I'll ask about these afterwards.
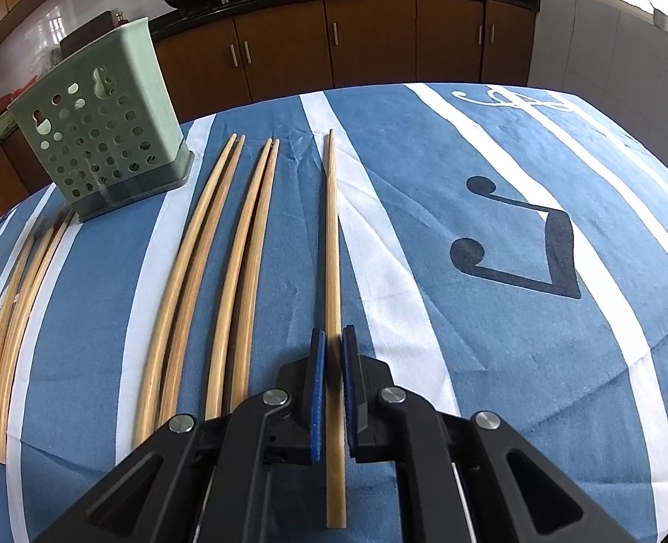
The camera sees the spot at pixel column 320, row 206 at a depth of 188 millimetres.
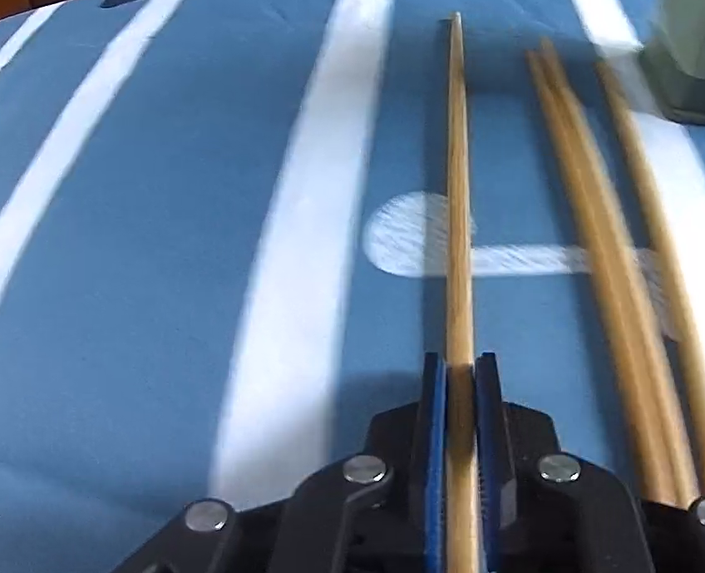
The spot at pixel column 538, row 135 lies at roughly 177 millimetres from the camera.
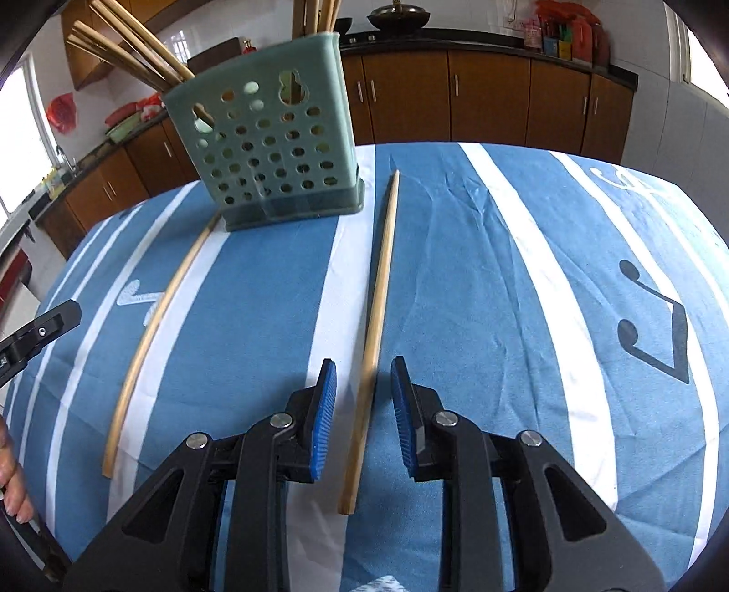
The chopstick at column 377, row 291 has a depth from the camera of 159 millimetres.
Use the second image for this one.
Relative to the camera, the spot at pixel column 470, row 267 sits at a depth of 149 millimetres.
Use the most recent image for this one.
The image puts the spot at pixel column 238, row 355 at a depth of 150 millimetres.
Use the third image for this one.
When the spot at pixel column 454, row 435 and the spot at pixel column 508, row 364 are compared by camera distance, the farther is the spot at pixel column 508, row 364.
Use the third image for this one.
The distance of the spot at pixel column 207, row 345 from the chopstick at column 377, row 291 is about 112 millimetres.
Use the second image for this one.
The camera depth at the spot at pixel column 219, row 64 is 222 millimetres.
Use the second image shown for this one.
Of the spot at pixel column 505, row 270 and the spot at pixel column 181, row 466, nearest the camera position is the spot at pixel column 181, row 466.
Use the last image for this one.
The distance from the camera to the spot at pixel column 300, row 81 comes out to 135 millimetres.
